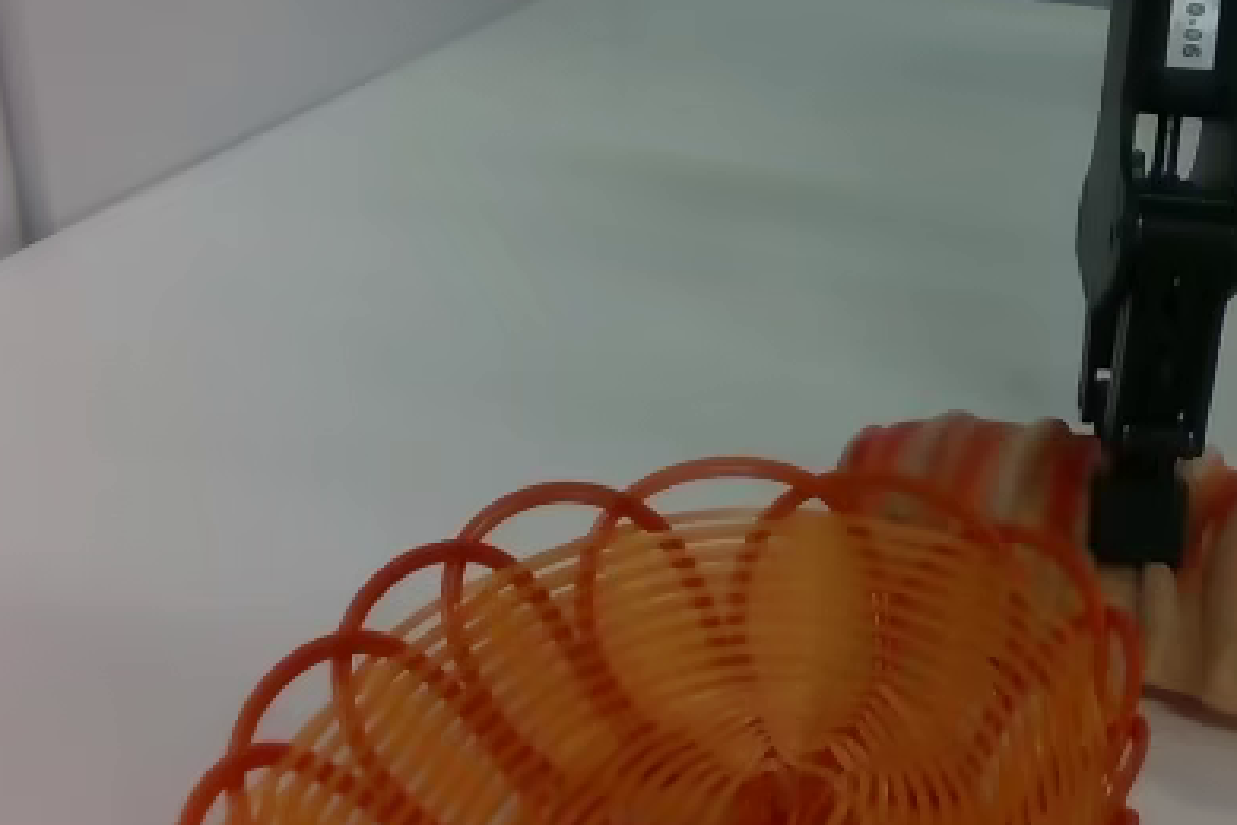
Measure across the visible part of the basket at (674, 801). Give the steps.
Physical size ≈ 13.9 cm
Edges: (229, 753), (1143, 753)
Size in the image = 1143 - 229 = 914 px
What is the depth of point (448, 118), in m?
0.696
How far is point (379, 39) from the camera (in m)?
0.727
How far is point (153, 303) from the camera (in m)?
0.546
